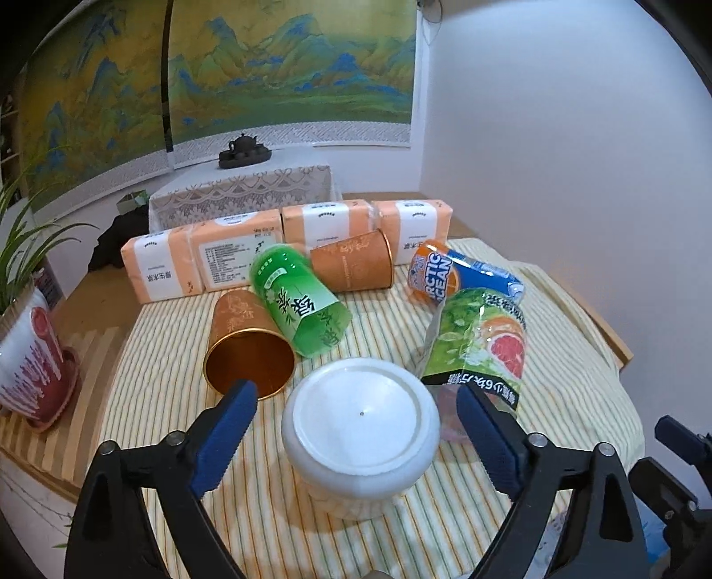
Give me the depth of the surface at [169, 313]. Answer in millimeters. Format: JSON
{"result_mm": 289}
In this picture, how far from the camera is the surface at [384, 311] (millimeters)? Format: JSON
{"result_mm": 308}
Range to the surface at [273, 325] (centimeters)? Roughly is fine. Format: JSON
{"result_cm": 20}
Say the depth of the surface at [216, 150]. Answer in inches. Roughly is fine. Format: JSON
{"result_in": 50}
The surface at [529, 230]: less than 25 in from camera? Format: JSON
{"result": false}
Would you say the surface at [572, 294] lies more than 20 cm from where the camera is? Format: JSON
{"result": true}
